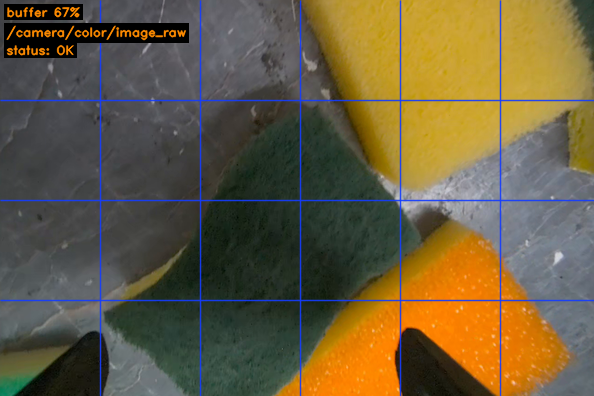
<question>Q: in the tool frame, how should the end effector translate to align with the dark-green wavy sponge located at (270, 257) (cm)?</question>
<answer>Right: 0.8cm, up: 1.1cm.</answer>
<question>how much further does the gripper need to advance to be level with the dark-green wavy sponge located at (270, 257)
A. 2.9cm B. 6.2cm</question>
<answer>A. 2.9cm</answer>
